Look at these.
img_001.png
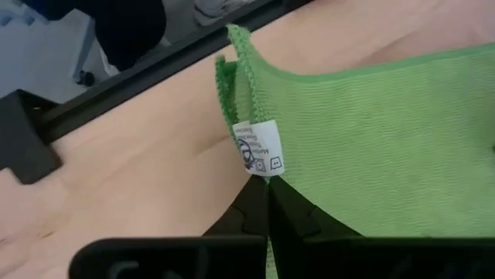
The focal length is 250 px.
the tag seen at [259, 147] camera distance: 0.101 m
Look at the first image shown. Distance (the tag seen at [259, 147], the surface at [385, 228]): 0.112 m
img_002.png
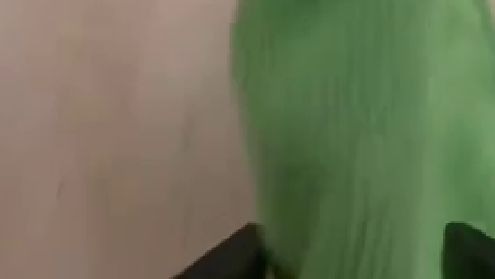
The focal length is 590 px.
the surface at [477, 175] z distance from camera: 0.200 m
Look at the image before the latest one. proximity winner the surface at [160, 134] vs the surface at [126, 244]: The surface at [126, 244]
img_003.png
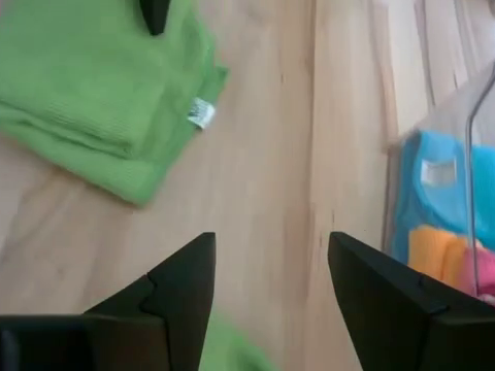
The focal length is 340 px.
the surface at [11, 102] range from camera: 0.168 m
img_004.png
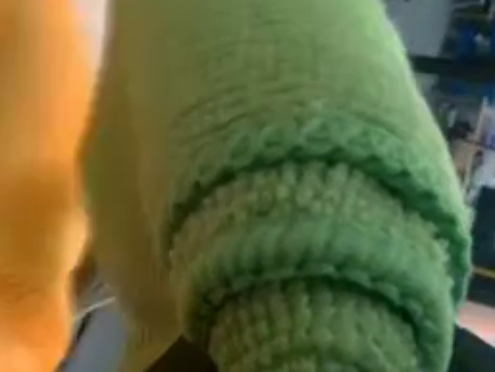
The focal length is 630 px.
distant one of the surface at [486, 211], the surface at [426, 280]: The surface at [486, 211]
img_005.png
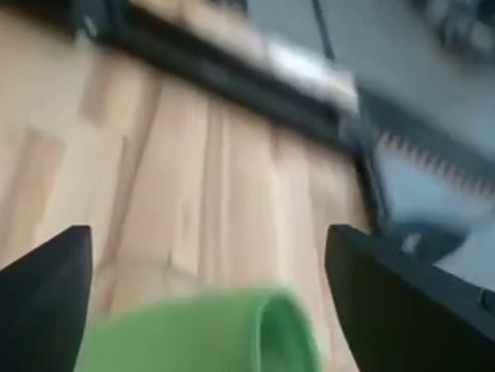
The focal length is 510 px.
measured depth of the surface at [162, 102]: 0.458 m
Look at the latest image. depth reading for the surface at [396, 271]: 0.088 m
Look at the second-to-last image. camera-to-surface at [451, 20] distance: 4.493 m
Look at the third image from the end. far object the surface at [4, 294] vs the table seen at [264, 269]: The table seen at [264, 269]
